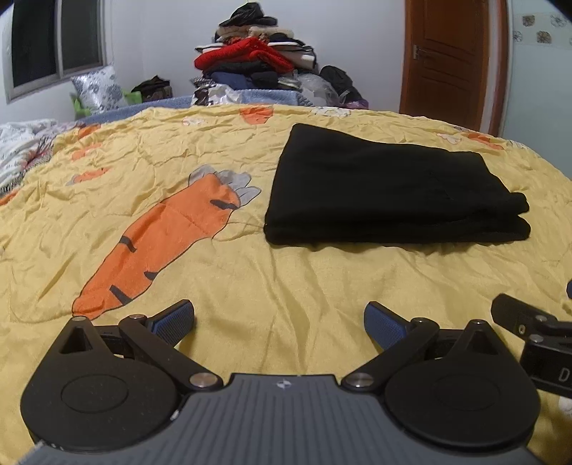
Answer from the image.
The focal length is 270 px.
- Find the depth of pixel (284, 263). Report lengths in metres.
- 0.184 m.
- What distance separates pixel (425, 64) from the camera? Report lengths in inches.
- 70.8 in.
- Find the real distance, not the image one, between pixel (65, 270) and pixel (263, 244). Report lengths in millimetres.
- 176 mm.
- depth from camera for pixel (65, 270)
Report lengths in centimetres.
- 17.4 cm.
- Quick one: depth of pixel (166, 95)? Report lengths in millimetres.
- 2186 mm.
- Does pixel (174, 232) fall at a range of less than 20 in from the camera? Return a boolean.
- True
